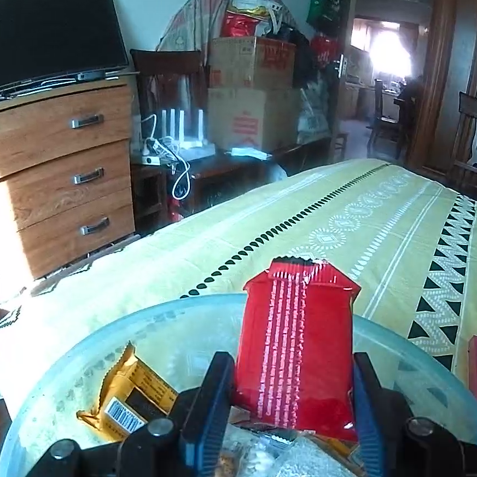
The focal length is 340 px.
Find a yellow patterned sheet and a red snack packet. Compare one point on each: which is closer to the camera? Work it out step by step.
Yellow patterned sheet: at (401, 220), depth ≈ 79.4 cm
Red snack packet: at (297, 340), depth ≈ 10.9 cm
Comparison: 10.9 < 79.4
Answer: red snack packet
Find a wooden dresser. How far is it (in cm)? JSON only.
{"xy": [34, 181], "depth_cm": 71.9}
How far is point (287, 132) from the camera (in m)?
1.65
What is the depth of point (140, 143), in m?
1.17
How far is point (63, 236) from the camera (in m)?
0.89
